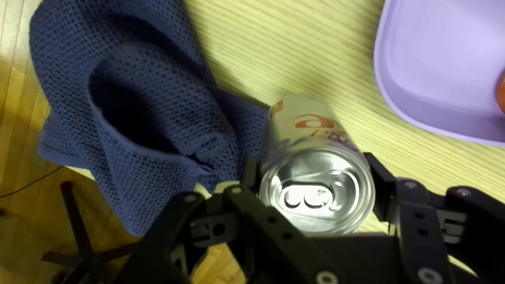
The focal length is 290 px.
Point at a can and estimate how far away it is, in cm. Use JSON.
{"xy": [316, 186], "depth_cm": 13.6}
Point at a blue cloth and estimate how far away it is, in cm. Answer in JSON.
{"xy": [144, 125], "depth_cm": 23.6}
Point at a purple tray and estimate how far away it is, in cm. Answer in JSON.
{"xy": [439, 53], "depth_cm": 21.8}
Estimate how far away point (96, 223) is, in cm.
130.1
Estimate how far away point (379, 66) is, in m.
0.212
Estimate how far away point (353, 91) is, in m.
0.241
